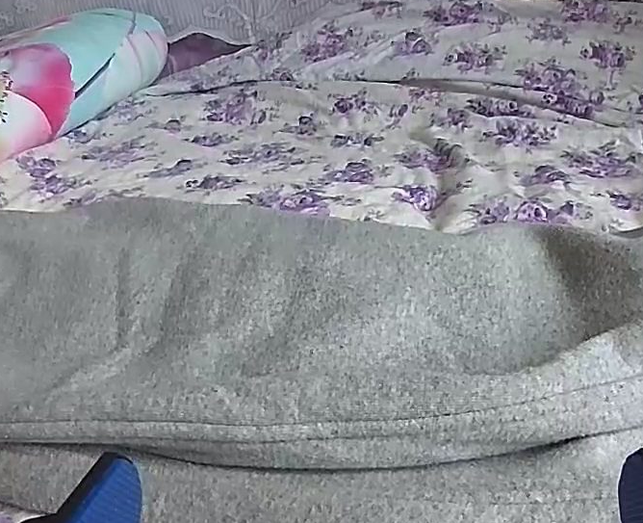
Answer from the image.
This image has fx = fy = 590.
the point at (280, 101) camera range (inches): 25.9
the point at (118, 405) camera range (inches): 7.2
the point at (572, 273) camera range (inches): 10.0
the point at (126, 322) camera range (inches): 10.3
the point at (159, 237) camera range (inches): 12.3
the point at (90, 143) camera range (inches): 24.2
